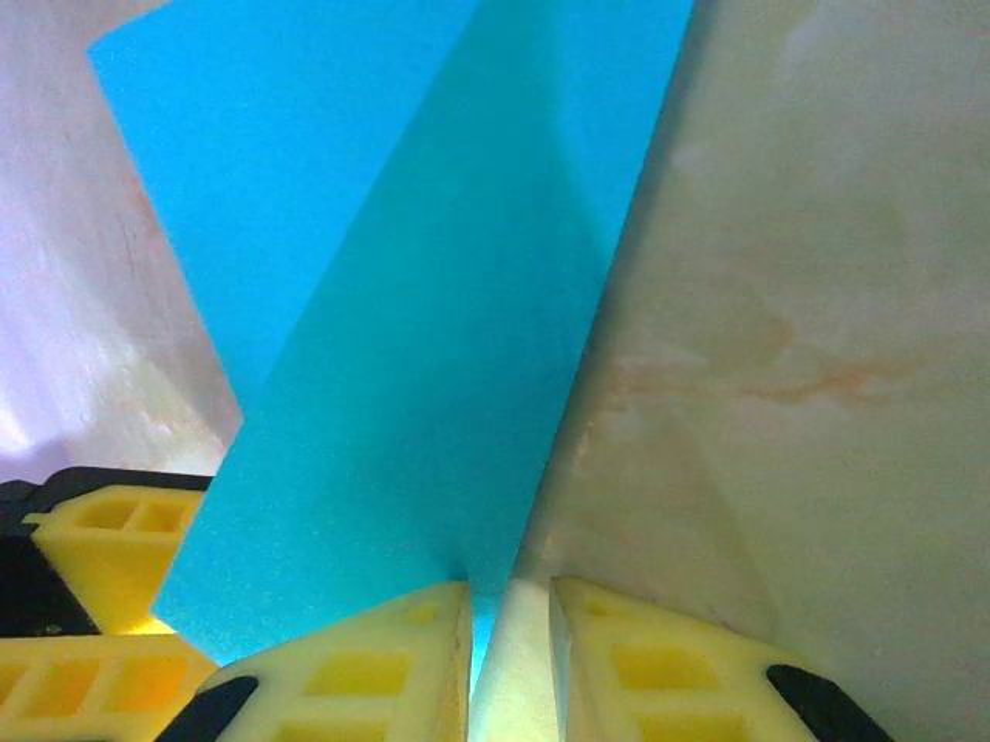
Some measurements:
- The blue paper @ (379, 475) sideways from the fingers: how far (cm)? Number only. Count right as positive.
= -1.9
